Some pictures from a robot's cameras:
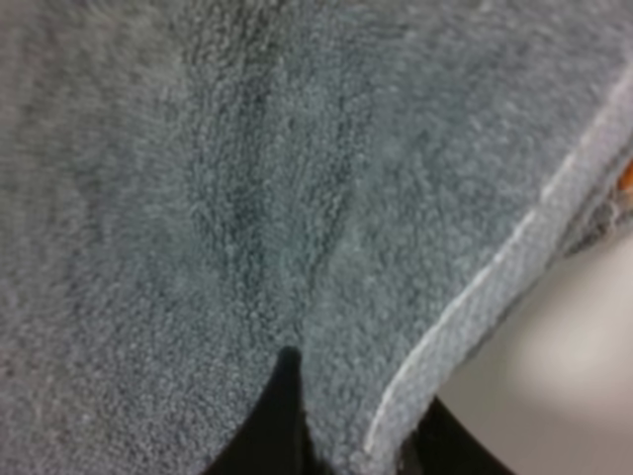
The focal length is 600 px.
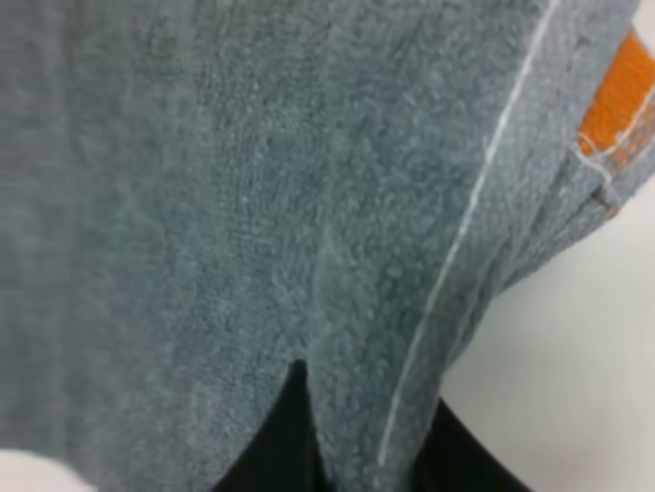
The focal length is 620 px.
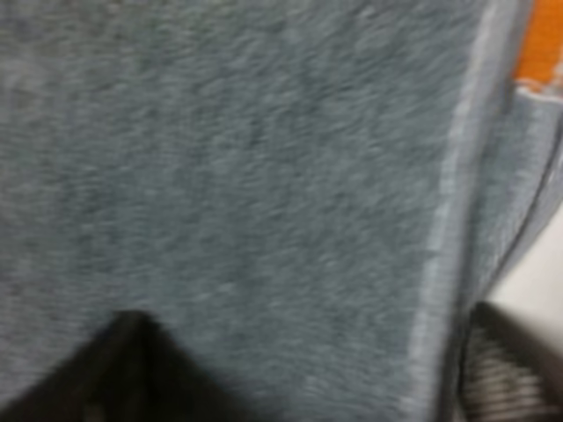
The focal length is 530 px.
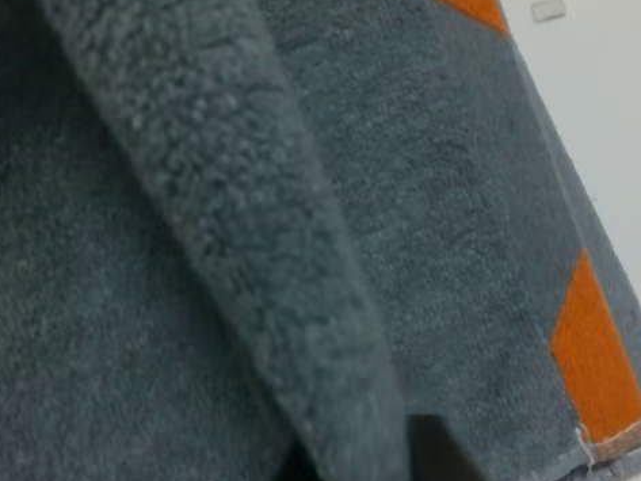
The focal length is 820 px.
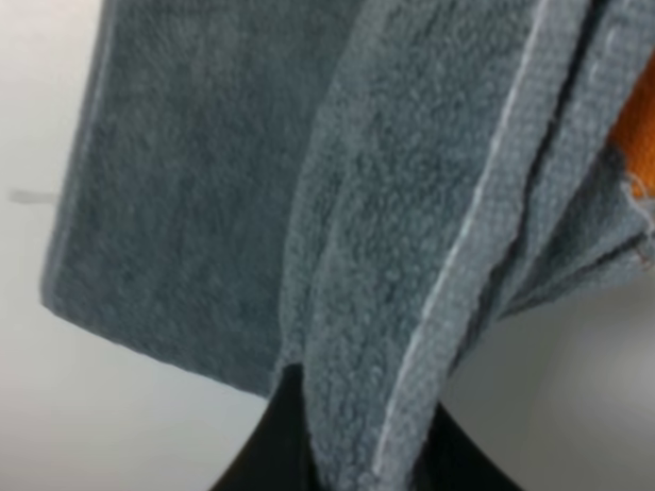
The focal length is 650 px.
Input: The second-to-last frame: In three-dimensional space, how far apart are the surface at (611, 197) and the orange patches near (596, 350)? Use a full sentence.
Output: The actual distance between the surface at (611, 197) and the orange patches near (596, 350) is close to 4.1 cm.
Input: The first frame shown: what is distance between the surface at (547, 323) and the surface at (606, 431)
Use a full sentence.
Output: Taking depth into account, the surface at (547, 323) and the surface at (606, 431) are 3.2 cm apart.
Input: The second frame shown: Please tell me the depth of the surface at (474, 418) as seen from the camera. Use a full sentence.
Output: Looking through the camera, the surface at (474, 418) is about 27.5 cm away.
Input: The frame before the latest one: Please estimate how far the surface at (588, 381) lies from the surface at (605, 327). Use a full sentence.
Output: Going straight from the surface at (588, 381) to the surface at (605, 327) covers 1.5 cm.
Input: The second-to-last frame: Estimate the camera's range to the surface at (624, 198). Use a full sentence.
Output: In camera coordinates, the surface at (624, 198) has a depth of 22.0 cm.
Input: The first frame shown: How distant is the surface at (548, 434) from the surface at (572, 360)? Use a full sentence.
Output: Taking depth into account, the surface at (572, 360) and the surface at (548, 434) are 1.9 cm apart.
